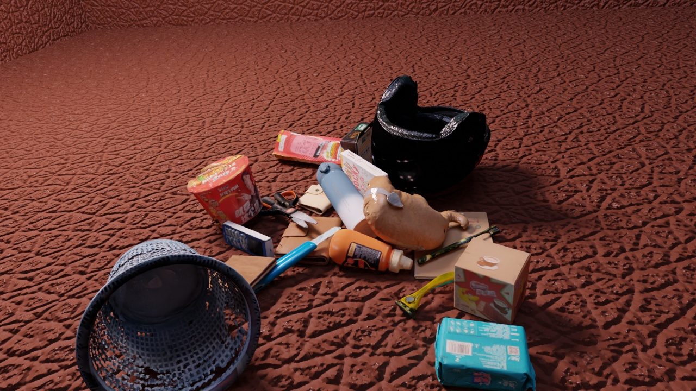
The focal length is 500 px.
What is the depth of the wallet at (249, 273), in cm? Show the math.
Opposite edges: (274, 257), (248, 283)
Real size across the line of sight: about 6.5 cm
Apparent size = sqrt((274 - 248)^2 + (283 - 257)^2) = 37 px
Distance from the camera = focal length * real size / apparent size = 500 * 6.5 / 37 = 87.8 cm
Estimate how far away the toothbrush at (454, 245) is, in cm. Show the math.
Opposite edges: (417, 262), (498, 227)
Real size across the line of sight: about 16.1 cm
Apparent size = sqrt((498 - 417)^2 + (262 - 227)^2) = 88 px
Distance from the camera = focal length * real size / apparent size = 500 * 16.1 / 88 = 91.5 cm
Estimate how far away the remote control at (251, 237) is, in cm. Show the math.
Opposite edges: (222, 230), (273, 251)
Real size across the line of sight: about 10.7 cm
Apparent size = sqrt((273 - 222)^2 + (251 - 230)^2) = 55 px
Distance from the camera = focal length * real size / apparent size = 500 * 10.7 / 55 = 97.3 cm
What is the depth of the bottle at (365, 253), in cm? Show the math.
Opposite edges: (329, 243), (413, 264)
Real size across the line of sight: about 15.4 cm
Apparent size = sqrt((413 - 329)^2 + (264 - 243)^2) = 87 px
Distance from the camera = focal length * real size / apparent size = 500 * 15.4 / 87 = 88.5 cm
